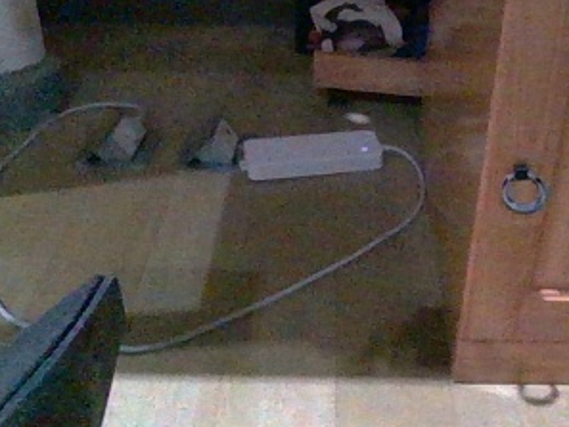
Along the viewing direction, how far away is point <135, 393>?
~0.854 m
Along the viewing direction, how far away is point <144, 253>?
~1.043 m
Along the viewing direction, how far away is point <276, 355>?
~0.889 m
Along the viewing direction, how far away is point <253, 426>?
~0.813 m
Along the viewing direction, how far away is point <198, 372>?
~0.876 m
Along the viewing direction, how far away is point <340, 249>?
~1.027 m
